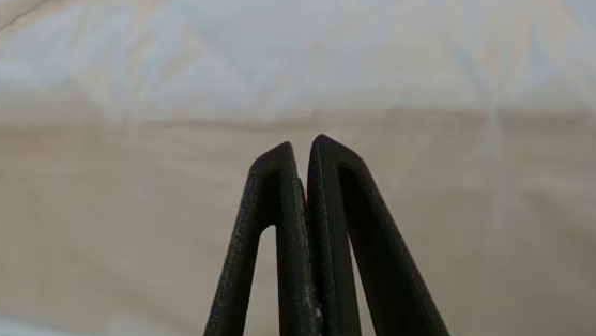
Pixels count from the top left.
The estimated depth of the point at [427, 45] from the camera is 18.8 inches.
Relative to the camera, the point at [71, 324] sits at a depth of 22.4 inches.
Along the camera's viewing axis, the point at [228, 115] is 18.5 inches out.
